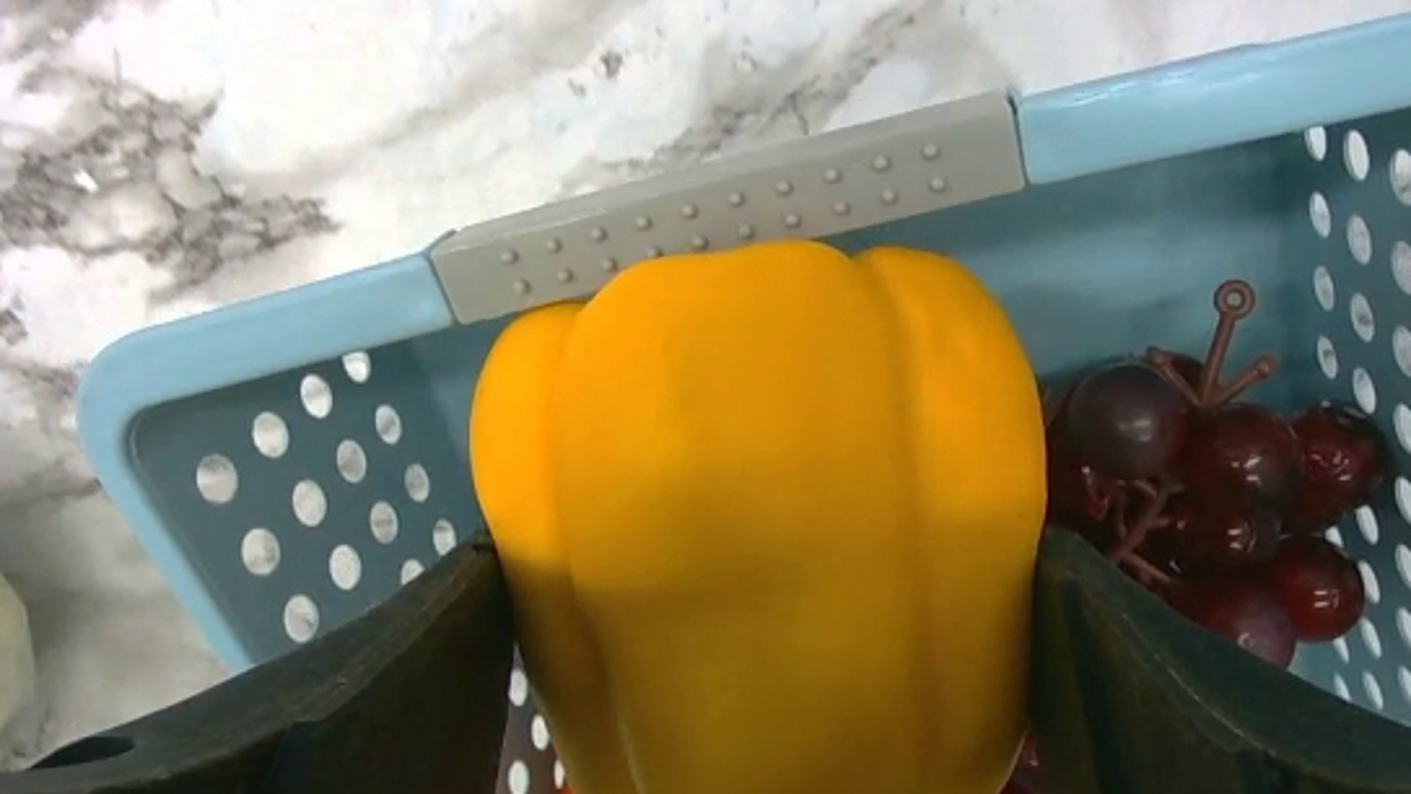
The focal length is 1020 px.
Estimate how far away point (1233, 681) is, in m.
0.088
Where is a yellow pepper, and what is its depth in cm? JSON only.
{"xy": [758, 460], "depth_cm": 11.4}
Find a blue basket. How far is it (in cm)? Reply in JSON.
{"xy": [1363, 169], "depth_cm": 16.8}
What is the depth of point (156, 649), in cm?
35.0
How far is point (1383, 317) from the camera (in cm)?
17.3
